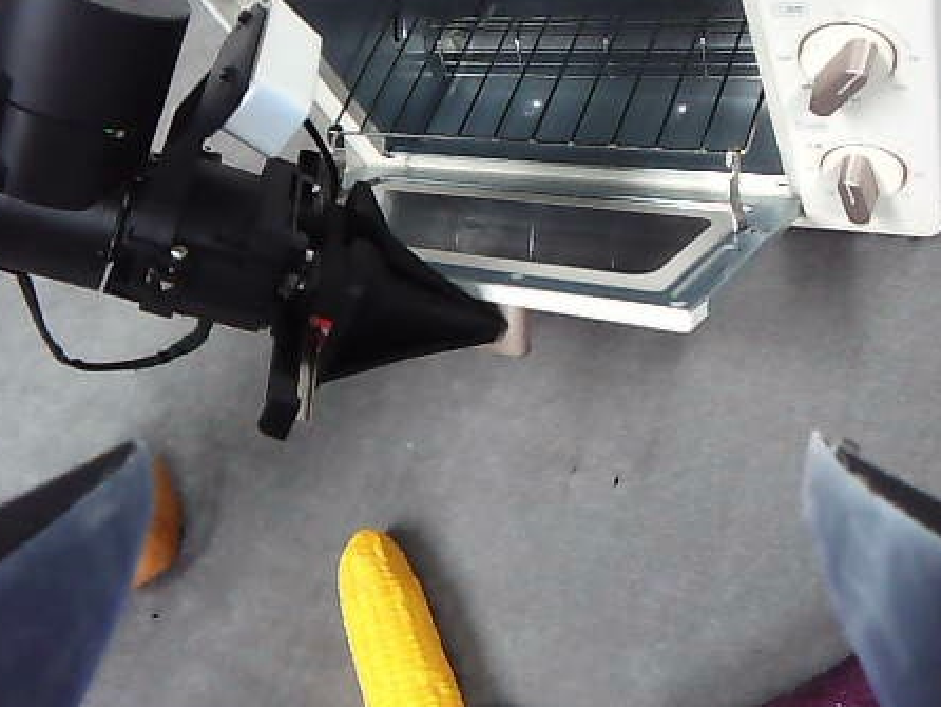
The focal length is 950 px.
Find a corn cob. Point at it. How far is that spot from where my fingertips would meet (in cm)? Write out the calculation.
Where the fingertips would meet: pixel (490, 465), depth: about 13.4 cm
Corn cob: pixel (412, 695), depth: about 42.9 cm
Ahead = object depth - fingertip depth = 42.9 - 13.4 = 29.5 cm
Right of the fingertips: about -3.5 cm
Down from the fingertips: about 16.0 cm
Straight-line distance = sqrt(ahead^2 + right^2 + down^2) = sqrt(29.5^2 + (-3.5)^2 + 16.0^2) = 33.7 cm
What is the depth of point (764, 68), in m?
0.40
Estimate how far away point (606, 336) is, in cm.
53.6
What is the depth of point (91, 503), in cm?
10.8
